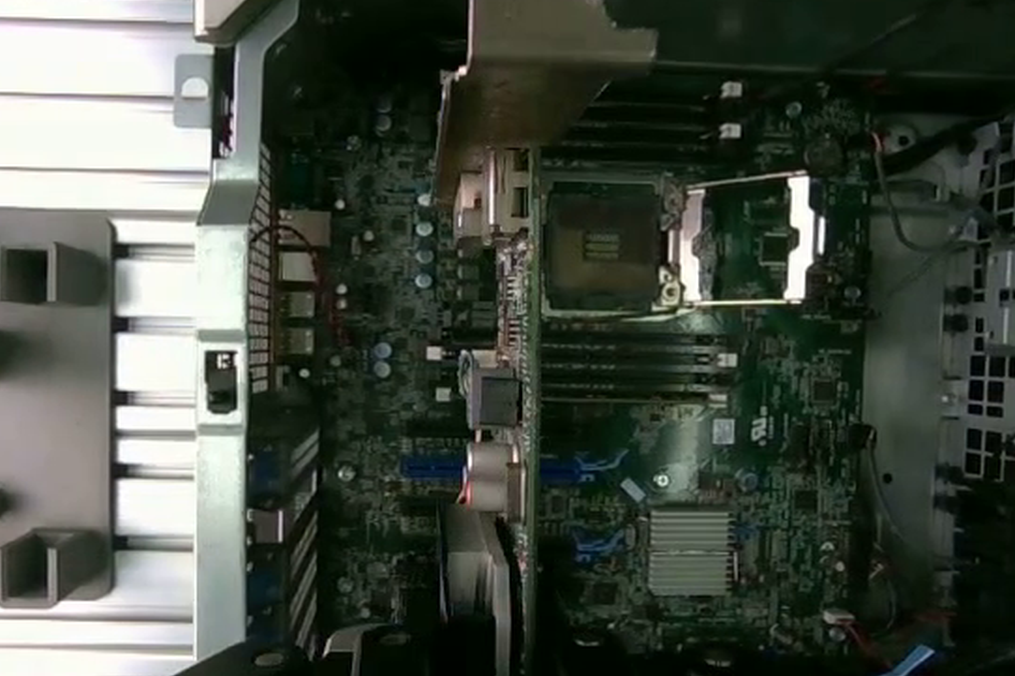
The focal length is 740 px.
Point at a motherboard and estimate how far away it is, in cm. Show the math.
Location: (691, 454)
Endpoints: (296, 371), (860, 371)
Span in pixels = 860 − 296 = 564 px
Real span ≈ 29.5 cm
Distance from the camera = focal length × real span / span in pixels = 740 × 29.5 / 564 = 38.7 cm
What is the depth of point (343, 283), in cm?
37.8
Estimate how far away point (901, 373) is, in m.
0.402
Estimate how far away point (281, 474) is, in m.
0.275
